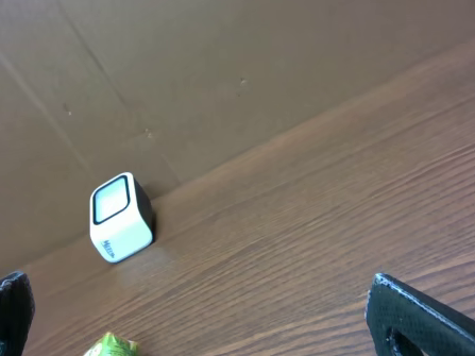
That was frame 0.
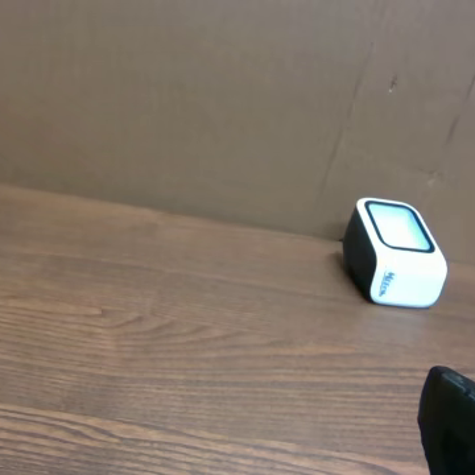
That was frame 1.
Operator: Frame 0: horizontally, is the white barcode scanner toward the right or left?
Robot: Left.
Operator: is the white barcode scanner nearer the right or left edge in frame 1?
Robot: Right.
